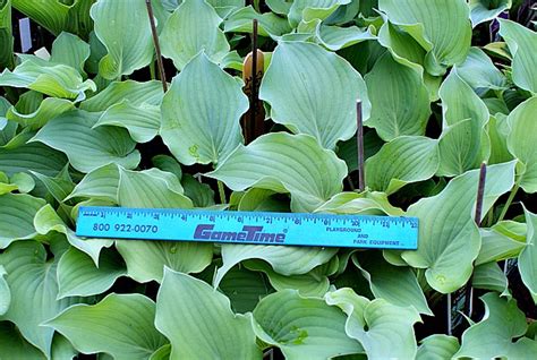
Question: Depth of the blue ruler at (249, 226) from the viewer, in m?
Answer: 0.960 metres.

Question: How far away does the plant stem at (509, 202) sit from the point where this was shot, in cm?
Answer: 101.3 centimetres.

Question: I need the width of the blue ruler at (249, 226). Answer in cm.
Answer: 2.4 centimetres.

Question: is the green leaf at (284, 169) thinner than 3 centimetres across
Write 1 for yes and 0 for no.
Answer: 0

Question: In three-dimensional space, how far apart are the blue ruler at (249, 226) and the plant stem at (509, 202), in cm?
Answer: 25.2 centimetres.

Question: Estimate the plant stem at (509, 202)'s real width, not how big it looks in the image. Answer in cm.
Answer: 0.5 centimetres.

